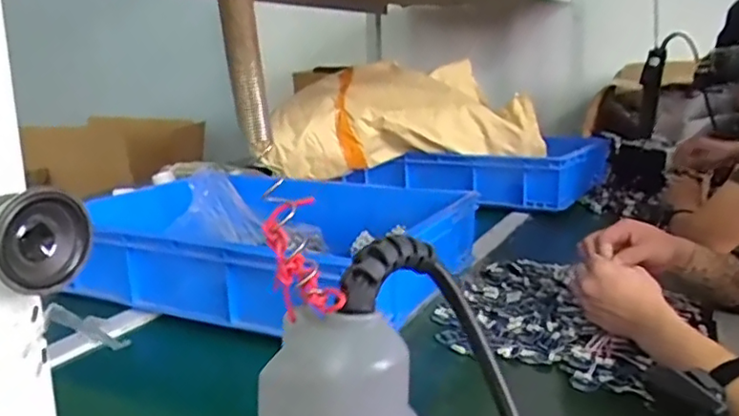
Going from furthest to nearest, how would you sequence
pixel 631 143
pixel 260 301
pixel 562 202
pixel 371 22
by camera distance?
pixel 371 22 → pixel 631 143 → pixel 562 202 → pixel 260 301

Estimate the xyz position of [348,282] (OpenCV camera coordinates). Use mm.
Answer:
(-5, 19, 156)

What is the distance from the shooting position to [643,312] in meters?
0.689

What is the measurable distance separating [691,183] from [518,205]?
1.507 ft

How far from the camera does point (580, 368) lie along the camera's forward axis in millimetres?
697

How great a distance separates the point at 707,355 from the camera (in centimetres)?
61.4

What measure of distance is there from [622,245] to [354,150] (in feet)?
2.377

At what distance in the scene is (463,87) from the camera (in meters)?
1.546

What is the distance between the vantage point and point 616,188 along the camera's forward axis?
60.79 inches

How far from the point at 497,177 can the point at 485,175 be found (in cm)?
3.0

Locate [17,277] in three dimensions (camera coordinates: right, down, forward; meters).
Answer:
(-0.173, 0.034, 0.304)

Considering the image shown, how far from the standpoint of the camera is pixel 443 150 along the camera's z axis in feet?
4.738

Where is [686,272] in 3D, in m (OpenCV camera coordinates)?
(0.432, 0.088, 0.844)

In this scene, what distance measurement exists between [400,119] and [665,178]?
663mm

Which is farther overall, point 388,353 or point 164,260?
point 164,260

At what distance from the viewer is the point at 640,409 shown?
63.3 centimetres

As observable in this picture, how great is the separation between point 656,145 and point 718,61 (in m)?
0.989

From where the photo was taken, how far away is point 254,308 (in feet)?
2.608

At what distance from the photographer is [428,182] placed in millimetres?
1469

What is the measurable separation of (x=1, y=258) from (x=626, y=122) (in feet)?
6.134

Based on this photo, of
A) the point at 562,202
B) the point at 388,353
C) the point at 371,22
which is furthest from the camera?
the point at 371,22

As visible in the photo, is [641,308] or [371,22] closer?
[641,308]
